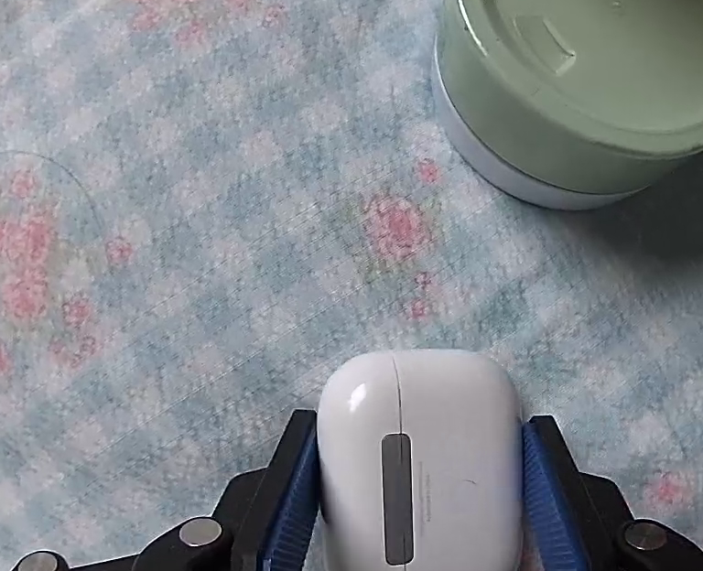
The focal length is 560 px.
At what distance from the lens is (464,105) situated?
109 mm

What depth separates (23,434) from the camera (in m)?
0.12

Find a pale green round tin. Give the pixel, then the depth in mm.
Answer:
(595,37), 93 mm

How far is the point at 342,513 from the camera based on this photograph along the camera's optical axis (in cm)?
10.5

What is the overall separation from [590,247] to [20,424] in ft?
0.48

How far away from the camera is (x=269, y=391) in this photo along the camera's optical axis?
121 mm

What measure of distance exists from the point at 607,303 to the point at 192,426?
3.91 inches

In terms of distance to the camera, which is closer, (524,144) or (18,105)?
(524,144)

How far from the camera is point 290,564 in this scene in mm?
84

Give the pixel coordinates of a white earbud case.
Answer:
(419, 478)

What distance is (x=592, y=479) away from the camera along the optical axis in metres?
0.09

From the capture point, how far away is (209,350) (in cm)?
12.3

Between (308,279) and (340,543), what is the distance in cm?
5.7

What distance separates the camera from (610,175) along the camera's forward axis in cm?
9.9

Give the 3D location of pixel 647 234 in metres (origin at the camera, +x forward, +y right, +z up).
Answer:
(0.124, 0.072, 0.013)

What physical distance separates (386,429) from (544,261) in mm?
53

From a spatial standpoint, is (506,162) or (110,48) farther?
(110,48)

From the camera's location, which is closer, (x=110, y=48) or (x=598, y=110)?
(x=598, y=110)

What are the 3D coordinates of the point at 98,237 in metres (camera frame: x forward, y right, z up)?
(0.127, -0.062, 0.011)
